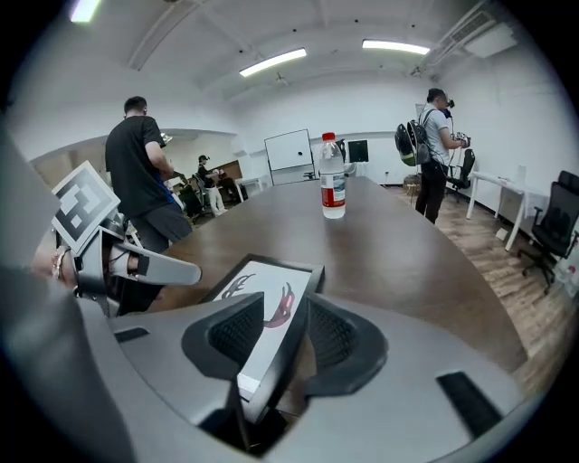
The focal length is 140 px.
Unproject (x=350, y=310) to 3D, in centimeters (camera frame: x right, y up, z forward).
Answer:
(3.6, -4.8, 6.7)

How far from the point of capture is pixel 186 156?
3.961 metres

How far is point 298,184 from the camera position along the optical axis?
0.971m

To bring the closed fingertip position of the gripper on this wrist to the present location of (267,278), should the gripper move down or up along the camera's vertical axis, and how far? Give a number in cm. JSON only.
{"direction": "down", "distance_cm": 2.7}

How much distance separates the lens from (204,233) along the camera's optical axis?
44.8 centimetres

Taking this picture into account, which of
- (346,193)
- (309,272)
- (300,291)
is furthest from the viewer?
(346,193)

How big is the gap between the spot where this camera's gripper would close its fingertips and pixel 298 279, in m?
0.091

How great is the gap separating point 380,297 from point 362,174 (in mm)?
2913

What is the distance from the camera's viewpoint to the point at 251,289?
18.8cm

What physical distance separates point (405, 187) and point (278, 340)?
164.86 inches

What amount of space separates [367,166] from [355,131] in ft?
3.507

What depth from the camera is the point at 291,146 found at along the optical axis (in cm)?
322.4

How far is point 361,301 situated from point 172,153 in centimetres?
650.5

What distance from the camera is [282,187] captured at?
3.229 feet

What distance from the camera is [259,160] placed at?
371.3cm

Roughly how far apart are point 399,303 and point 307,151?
12.122ft

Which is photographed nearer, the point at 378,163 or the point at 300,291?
the point at 300,291

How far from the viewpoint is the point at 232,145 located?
3587 mm

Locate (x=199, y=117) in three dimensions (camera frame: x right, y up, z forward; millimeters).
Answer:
(-1920, 2405, 2159)

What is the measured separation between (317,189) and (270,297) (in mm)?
675

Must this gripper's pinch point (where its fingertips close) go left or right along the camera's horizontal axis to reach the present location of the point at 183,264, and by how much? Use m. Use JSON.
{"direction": "left", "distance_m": 0.117}

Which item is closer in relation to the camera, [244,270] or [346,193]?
[244,270]

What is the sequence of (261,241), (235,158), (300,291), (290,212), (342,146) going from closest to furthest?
(300,291), (261,241), (290,212), (342,146), (235,158)

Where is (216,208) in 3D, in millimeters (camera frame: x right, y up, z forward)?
(-1873, 508, 3330)

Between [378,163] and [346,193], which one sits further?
[378,163]

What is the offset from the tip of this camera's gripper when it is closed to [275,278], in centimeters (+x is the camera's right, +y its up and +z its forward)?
(-1.2, -2.6, 9.5)

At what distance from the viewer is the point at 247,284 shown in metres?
0.199
